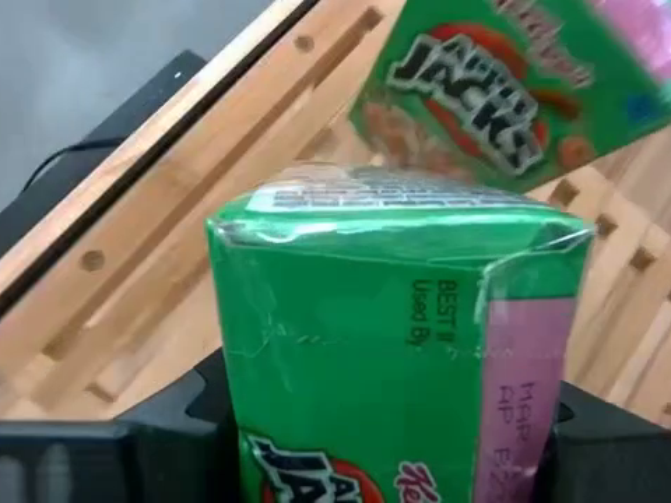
(1) Please estimate how far the spot at (21, 442) lies from the green box at (406, 336).
A: 7.8 centimetres
B: 15.7 centimetres
C: 1.9 centimetres
D: 3.9 centimetres
Solution: D
(2) Need the closer of the green box at (406, 336) and the spot at (277, 94) to the camera.
A: the spot at (277, 94)
B: the green box at (406, 336)
Solution: B
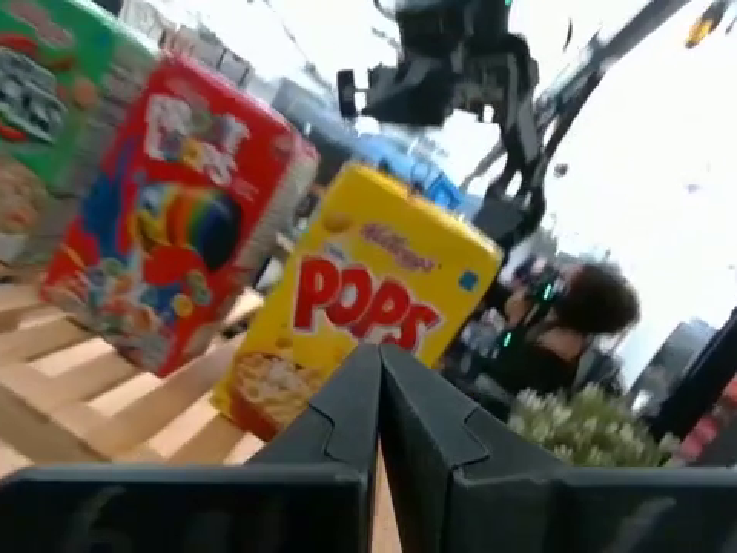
(3) Please estimate how far the spot at (736, 243) lies from the plant at (596, 423).
A: 261.7 centimetres
B: 177.0 centimetres
C: 572.0 centimetres
D: 386.9 centimetres
Solution: D
(4) Need the closer of the plant at (596, 423) and the spot at (183, 404) to the camera.
A: the plant at (596, 423)
B: the spot at (183, 404)
Solution: B
